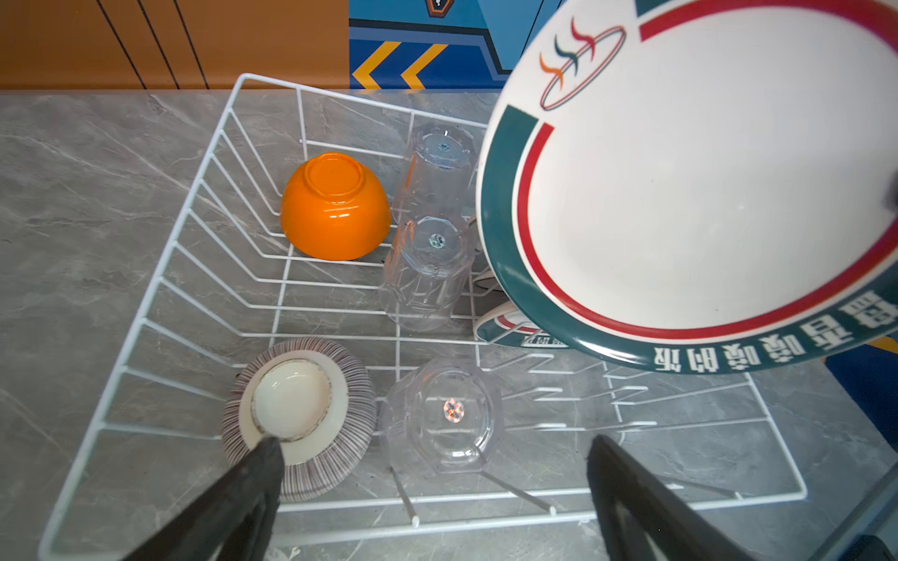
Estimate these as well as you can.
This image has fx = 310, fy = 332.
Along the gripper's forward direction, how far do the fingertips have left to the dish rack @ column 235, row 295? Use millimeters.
204mm forward.
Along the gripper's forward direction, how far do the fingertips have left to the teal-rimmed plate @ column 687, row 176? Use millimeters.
74mm forward.
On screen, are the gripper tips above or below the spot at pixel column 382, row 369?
In the frame, the gripper tips are below the spot at pixel column 382, row 369.
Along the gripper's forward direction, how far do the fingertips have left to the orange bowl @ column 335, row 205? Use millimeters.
234mm forward.
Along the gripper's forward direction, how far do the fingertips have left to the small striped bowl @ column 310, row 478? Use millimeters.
69mm forward.
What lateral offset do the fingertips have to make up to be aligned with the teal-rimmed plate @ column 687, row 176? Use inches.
Estimate: 4.2in to the right.
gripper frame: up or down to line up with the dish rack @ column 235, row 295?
To aim directly at the dish rack @ column 235, row 295, the end effector must shift, in its own frame, down.
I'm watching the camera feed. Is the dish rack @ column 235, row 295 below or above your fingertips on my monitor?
In the 2D image, the dish rack @ column 235, row 295 is above the fingertips.
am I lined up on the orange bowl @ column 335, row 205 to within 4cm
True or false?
false
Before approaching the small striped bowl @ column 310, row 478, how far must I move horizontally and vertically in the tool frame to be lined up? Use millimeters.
Move the gripper 83mm to the left and 118mm down.
